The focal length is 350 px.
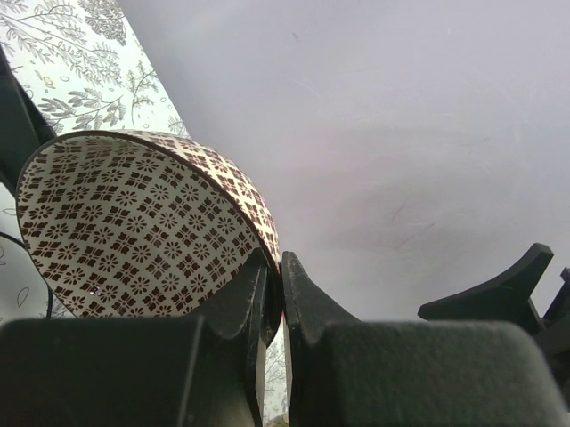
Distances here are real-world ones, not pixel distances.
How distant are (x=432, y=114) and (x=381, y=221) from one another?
0.148m

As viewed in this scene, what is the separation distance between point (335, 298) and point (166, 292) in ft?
1.358

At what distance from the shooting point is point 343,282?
531 millimetres

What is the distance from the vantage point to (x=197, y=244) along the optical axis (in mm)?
172

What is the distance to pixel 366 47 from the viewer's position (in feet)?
1.214

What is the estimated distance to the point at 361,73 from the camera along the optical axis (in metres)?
0.383

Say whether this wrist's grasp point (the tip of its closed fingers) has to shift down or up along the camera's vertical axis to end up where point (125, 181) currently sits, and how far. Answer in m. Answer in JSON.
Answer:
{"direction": "up", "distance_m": 0.034}

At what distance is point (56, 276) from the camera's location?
0.155 metres

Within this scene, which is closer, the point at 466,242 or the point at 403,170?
the point at 403,170

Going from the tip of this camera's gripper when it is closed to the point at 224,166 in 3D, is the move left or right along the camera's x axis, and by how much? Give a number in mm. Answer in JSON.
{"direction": "left", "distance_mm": 18}

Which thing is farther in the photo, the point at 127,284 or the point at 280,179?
the point at 280,179

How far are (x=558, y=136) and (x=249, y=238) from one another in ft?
1.286

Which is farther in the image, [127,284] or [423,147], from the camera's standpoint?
[423,147]

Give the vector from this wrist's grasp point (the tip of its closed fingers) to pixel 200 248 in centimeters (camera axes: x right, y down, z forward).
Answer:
(-3.7, -0.2, 2.2)

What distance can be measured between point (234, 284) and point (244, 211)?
0.025 m

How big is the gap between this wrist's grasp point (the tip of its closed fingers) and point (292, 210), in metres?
0.335

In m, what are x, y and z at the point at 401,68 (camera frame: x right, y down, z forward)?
(0.132, -0.160, 0.372)

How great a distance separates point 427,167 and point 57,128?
14.89 inches

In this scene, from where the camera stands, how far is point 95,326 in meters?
0.034

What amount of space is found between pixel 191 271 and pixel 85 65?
9.09 inches

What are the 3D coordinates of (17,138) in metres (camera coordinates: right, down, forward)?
(-0.123, -0.037, 0.162)

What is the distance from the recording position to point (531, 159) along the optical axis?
38.8 cm

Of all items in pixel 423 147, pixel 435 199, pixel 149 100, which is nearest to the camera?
pixel 149 100

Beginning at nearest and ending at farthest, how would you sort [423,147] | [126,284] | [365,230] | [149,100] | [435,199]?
[126,284], [149,100], [423,147], [435,199], [365,230]

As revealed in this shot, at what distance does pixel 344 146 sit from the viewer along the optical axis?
42.5 cm

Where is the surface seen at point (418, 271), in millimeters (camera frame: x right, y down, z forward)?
(199, 78, 493)

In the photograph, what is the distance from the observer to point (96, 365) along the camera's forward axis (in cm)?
3.1
